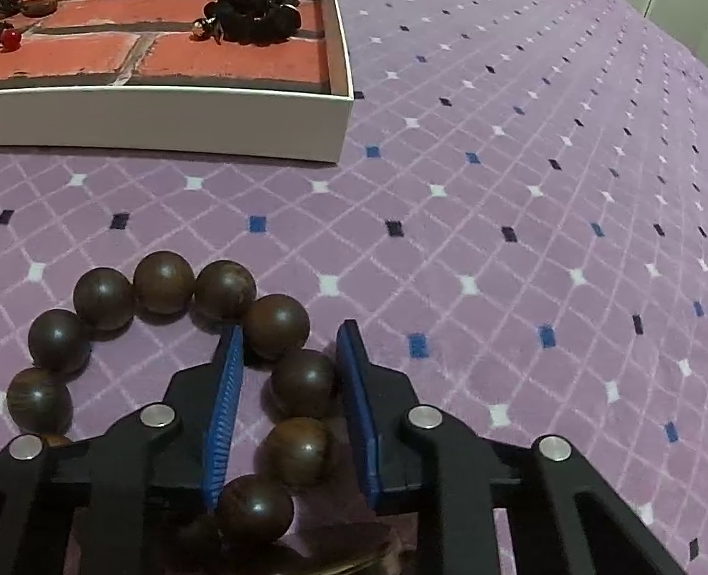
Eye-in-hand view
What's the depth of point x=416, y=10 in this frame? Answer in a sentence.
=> The estimated depth of point x=416, y=10 from the camera is 31.8 cm.
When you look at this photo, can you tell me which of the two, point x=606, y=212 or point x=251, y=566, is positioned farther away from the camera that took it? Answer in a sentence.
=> When point x=606, y=212 and point x=251, y=566 are compared by camera distance, the farther is point x=606, y=212.
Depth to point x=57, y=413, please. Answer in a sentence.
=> The picture puts point x=57, y=413 at a depth of 9.3 cm.
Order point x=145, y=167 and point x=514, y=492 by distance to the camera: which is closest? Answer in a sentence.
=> Depth-wise, of point x=145, y=167 and point x=514, y=492, the nearer is point x=514, y=492.
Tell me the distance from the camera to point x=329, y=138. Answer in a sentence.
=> Measured from the camera, point x=329, y=138 is 17.5 cm away.
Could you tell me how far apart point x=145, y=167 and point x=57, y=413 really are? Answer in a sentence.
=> The distance separating point x=145, y=167 and point x=57, y=413 is roughly 11.2 cm.
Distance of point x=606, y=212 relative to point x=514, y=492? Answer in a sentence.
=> The direct distance between point x=514, y=492 and point x=606, y=212 works out to 18.3 cm.
